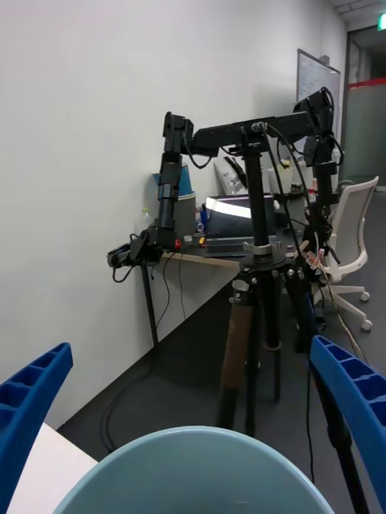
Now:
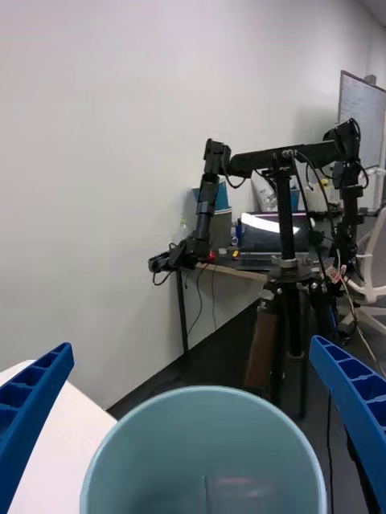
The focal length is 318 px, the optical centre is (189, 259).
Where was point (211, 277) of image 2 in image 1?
[178, 266]
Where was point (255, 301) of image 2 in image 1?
[223, 287]
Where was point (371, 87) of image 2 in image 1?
[325, 68]
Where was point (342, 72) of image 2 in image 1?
[299, 51]
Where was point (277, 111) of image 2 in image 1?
[236, 91]
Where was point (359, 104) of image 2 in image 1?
[315, 84]
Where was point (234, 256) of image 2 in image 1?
[200, 243]
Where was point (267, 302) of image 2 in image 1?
[241, 293]
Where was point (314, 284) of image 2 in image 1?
[291, 271]
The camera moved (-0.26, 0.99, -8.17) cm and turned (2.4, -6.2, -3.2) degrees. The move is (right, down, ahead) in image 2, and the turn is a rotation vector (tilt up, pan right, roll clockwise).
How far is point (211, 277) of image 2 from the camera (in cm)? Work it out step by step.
Match in image 1: (178, 266)
Lens distortion: small
With the camera's turn undone = (178, 266) rotated by (-2.4, 6.2, 3.2) degrees = (212, 280)
Disparity in y = 280 - 277 = 3 px, too small to triangulate
Estimated depth: about 211.0 cm
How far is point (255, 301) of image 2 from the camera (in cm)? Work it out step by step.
Match in image 1: (223, 287)
Lens distortion: small
With the camera's turn undone = (223, 287) rotated by (-2.4, 6.2, 3.2) degrees = (257, 304)
Disparity in y = 304 - 301 = 3 px, too small to triangulate
Estimated depth: about 260.1 cm
